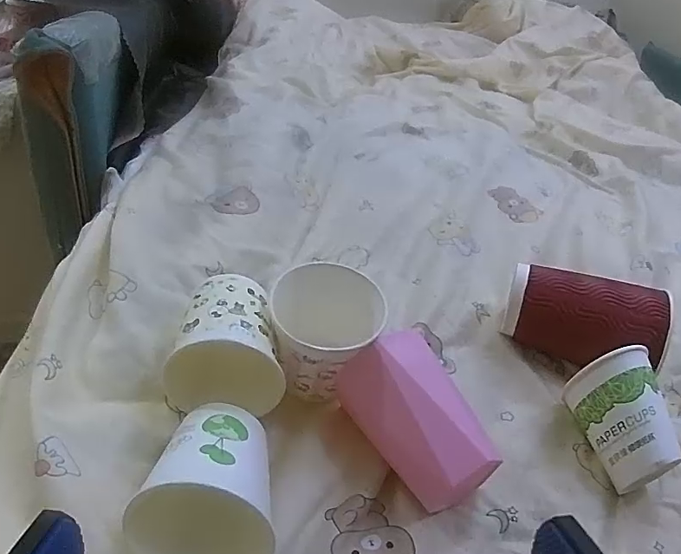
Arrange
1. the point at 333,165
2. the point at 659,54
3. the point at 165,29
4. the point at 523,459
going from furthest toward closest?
1. the point at 659,54
2. the point at 165,29
3. the point at 333,165
4. the point at 523,459

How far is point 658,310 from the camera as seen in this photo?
13.79 inches

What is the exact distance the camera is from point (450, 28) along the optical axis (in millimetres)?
1348

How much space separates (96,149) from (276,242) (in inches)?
9.70

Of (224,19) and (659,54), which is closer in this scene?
(224,19)

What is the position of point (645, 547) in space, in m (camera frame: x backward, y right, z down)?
(-0.267, 0.199, 0.161)

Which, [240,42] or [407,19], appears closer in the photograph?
[240,42]

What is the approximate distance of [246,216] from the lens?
18.28 inches

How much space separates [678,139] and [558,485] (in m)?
0.941

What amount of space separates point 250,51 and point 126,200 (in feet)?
2.102

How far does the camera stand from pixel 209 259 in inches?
15.86

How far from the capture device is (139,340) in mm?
324

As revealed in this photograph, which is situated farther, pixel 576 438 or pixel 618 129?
pixel 618 129

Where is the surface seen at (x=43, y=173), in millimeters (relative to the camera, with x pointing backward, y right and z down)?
(-522, -323, -126)

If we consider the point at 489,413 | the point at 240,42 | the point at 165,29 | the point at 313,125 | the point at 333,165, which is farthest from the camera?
the point at 240,42

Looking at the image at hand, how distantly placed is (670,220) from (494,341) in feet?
1.418

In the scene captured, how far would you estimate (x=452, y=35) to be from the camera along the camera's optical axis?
4.229 ft

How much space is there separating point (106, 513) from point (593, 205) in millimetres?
642

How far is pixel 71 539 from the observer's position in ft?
0.301

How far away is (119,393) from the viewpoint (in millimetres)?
299

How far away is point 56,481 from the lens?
219 mm

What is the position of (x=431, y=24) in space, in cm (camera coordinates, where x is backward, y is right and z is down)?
(-138.0, 25.9, -71.9)

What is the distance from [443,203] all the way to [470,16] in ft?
3.244
